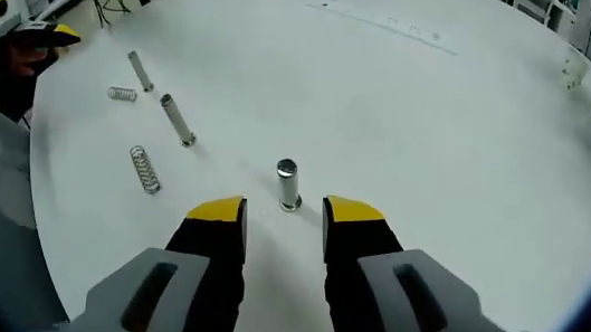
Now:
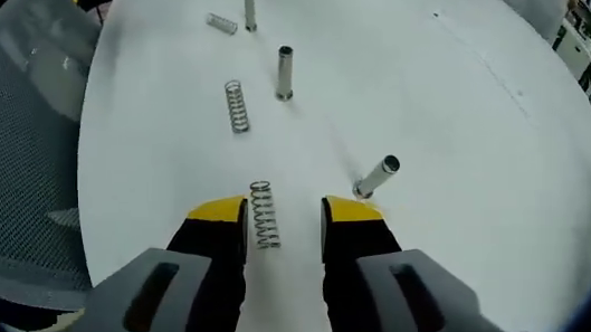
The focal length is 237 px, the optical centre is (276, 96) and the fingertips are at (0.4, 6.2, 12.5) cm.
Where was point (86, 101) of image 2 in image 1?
[35, 204]
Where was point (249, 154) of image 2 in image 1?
[167, 209]
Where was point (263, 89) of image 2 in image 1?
[170, 142]
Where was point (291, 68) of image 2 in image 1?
[178, 113]
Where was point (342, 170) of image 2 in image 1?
[262, 191]
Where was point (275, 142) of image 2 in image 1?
[189, 189]
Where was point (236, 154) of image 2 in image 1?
[156, 213]
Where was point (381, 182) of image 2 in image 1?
[295, 188]
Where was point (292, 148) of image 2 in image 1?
[206, 188]
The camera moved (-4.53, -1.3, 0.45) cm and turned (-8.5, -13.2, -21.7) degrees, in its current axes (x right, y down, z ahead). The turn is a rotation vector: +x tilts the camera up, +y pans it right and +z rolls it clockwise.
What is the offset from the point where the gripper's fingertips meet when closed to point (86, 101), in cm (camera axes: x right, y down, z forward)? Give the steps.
Match in image 1: (35, 204)
Lens distortion: too large to triangulate
Estimated depth ≈ 22.3 cm
Right of the camera ≈ -23.4 cm
Down from the camera ≈ 0.6 cm
Offset = (right, down, depth) − fingertips = (-23.4, 0.6, 22.3) − (0.4, 6.2, 12.5) = (-23.8, -5.6, 9.8) cm
Between the fingers? no
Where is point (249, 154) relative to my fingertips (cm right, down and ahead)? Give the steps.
Match in image 1: (167, 209)
Lens distortion: too large to triangulate
Estimated depth ≈ 19.2 cm
Right of the camera = (x − centre x) × depth / focal length = (249 − 276) × 19.2 / 237 = -2.2 cm
Down from the camera = (y − centre y) × depth / focal length = (154 − 96) × 19.2 / 237 = 4.7 cm
Offset = (right, down, depth) − fingertips = (-2.2, 4.7, 19.2) − (0.4, 6.2, 12.5) = (-2.6, -1.5, 6.7) cm
Between the fingers? no
